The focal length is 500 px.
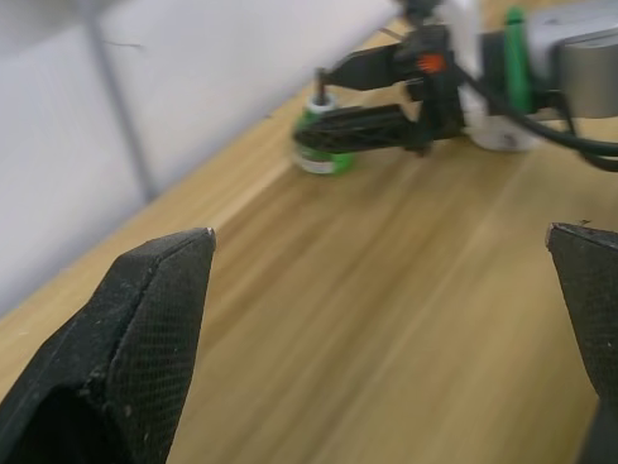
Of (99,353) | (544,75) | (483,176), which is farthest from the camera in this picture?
(483,176)

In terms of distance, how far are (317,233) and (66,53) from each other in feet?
0.560

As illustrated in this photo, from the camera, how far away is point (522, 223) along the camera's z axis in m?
0.315

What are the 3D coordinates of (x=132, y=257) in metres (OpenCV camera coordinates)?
(-0.028, 0.004, 0.083)

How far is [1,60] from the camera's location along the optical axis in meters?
0.238

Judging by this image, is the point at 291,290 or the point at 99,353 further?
the point at 291,290

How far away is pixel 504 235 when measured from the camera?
0.310m

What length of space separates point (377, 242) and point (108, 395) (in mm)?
259

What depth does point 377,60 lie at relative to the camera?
295 millimetres

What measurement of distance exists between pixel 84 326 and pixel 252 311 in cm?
21.9

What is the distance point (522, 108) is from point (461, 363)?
13.9cm

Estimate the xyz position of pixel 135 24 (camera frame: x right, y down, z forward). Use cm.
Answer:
(-9.8, -11.7, 28.3)

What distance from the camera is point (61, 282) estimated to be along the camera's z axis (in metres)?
0.311

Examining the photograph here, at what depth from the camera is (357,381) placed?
0.257 meters

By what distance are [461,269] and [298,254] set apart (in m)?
0.099

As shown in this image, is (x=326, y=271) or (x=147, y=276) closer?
(x=147, y=276)

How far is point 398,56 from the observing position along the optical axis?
10.93 inches

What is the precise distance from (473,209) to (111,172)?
9.26 inches

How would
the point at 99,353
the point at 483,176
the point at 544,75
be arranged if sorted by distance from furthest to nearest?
the point at 483,176
the point at 544,75
the point at 99,353

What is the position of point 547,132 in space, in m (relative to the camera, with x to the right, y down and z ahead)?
(0.123, -0.052, 0.249)

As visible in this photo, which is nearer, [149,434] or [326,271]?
[149,434]

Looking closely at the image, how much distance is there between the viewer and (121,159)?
1.078 feet

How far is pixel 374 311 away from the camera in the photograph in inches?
11.09
